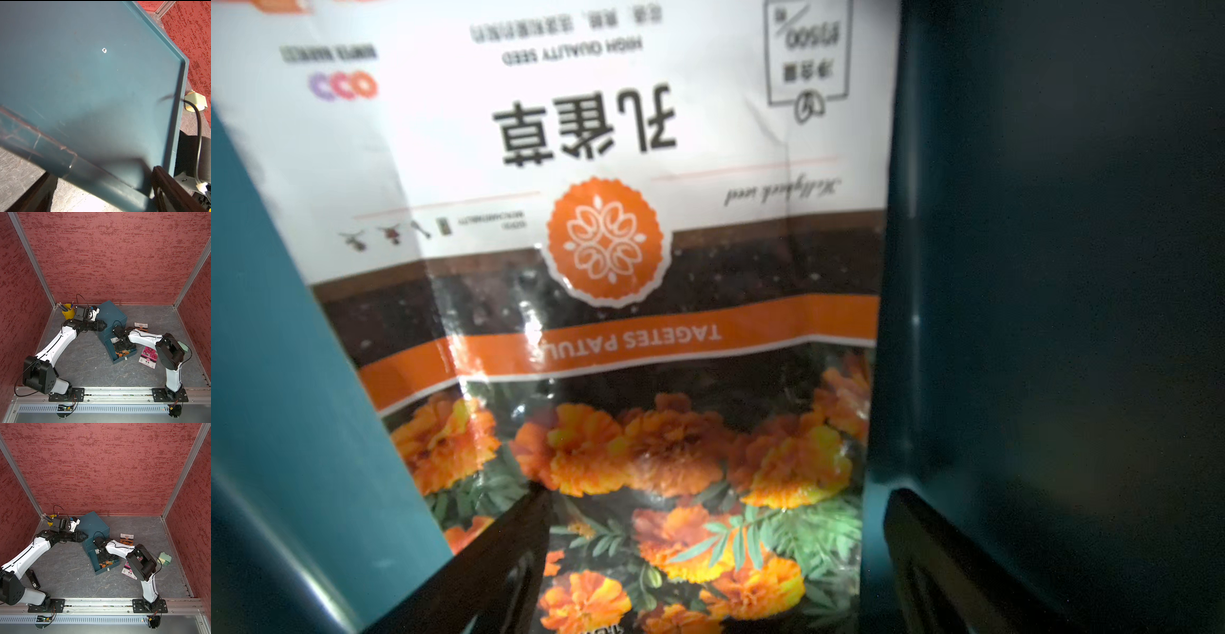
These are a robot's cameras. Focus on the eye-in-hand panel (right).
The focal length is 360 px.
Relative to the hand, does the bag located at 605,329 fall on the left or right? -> Easy: left.
